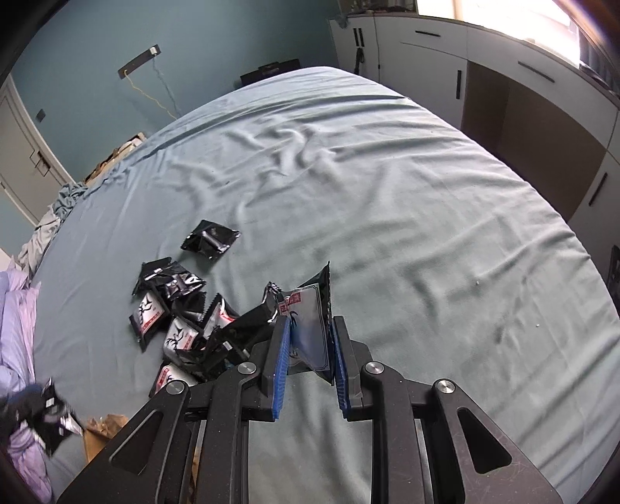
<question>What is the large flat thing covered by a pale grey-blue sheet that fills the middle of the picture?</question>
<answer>A bed</answer>
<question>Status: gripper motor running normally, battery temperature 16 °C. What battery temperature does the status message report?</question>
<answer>The status message reports a battery temperature of 16 °C.</answer>
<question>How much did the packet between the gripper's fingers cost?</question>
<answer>Can't tell from the photo</answer>
<question>Give the depth of the surface at (290,271) relative to the camera. Report lengths in centimetres. Round it.</question>
<answer>~26 centimetres</answer>
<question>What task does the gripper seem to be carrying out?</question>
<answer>It seems to be picking up small black-and-white packets from a pile on a bed.</answer>
